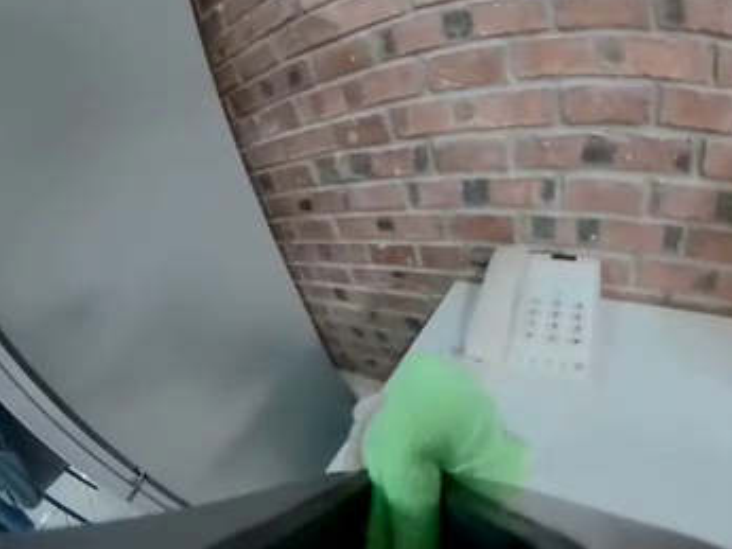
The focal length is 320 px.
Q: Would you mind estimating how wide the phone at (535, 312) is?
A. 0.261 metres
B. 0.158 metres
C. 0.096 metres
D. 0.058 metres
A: B
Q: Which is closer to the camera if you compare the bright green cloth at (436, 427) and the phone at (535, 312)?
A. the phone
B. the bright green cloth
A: B
